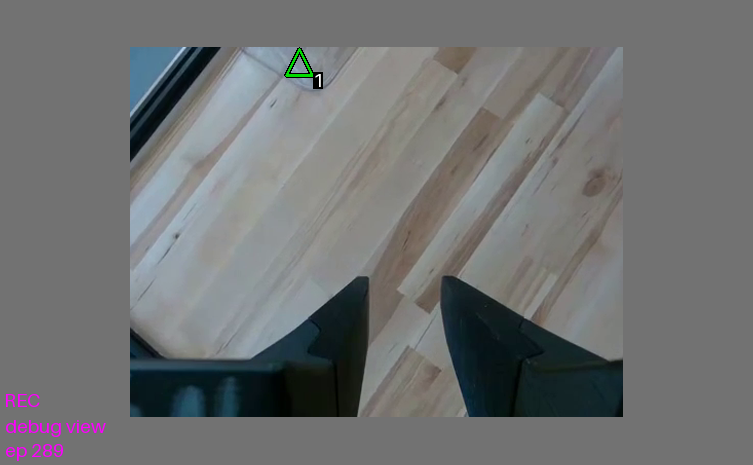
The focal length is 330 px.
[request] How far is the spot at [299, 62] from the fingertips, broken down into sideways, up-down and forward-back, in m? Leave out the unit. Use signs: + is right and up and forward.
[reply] -0.110, 0.116, 0.365
